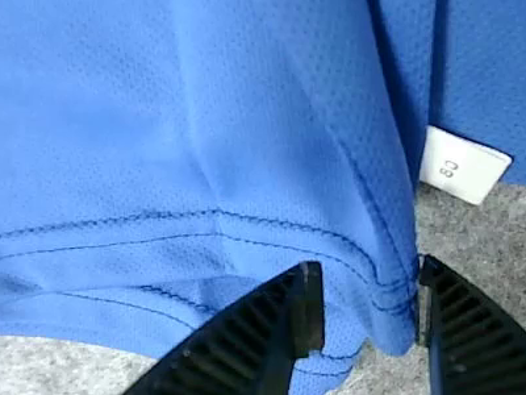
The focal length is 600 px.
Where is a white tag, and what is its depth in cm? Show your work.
Pixel: (464, 169)
Edges: (423, 154), (496, 181)
Apparent size = sqrt((496 - 423)^2 + (181 - 154)^2) = 78 px
Physical size: about 1.8 cm
Distance from the camera = focal length * physical size / apparent size = 600 * 1.8 / 78 = 13.8 cm
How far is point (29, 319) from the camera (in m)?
0.17
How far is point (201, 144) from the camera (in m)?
0.14
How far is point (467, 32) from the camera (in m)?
0.12
